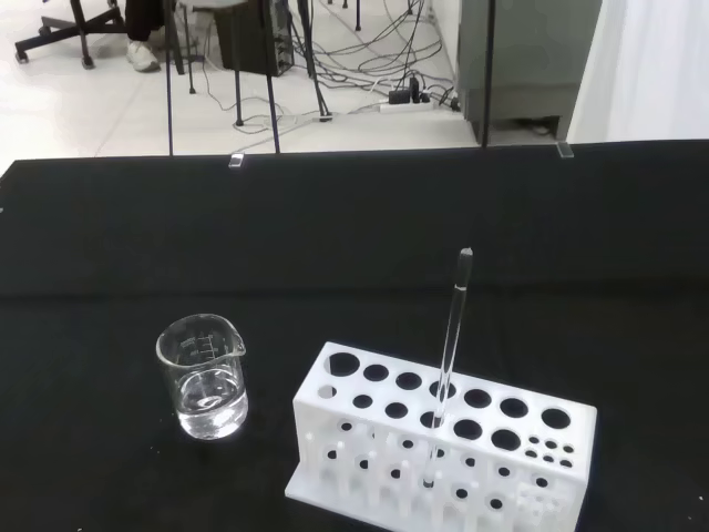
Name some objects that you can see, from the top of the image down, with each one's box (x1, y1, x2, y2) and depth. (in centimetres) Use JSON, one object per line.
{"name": "white curtain", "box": [568, 0, 709, 143], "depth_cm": 167.5}
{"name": "office chair", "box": [16, 0, 184, 75], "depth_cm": 368.9}
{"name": "black computer tower", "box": [214, 0, 294, 76], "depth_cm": 328.4}
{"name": "grey metal cabinet", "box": [458, 0, 603, 139], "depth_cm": 244.7}
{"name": "white shoe", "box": [126, 41, 160, 72], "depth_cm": 332.7}
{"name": "white power strip", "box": [380, 102, 434, 114], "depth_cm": 294.4}
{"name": "glass beaker", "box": [156, 314, 248, 440], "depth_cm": 63.3}
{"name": "white test tube rack", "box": [286, 342, 596, 532], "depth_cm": 49.2}

